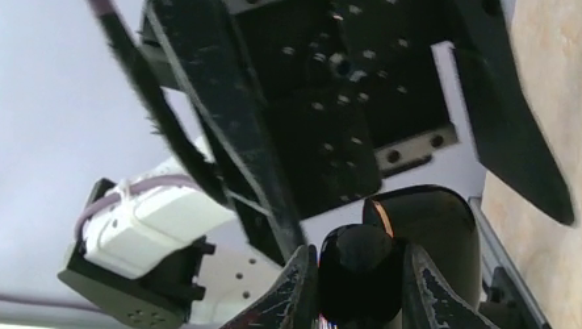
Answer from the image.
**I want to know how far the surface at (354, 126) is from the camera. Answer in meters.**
About 0.225 meters.

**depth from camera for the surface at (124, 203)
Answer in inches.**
About 18.1 inches.

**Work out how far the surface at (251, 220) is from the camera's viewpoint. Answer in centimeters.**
About 22.8 centimeters.

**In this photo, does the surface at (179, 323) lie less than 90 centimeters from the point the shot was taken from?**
Yes.

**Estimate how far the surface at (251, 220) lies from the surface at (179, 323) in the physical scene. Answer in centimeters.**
About 33.5 centimeters.

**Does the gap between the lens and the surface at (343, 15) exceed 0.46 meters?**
No.

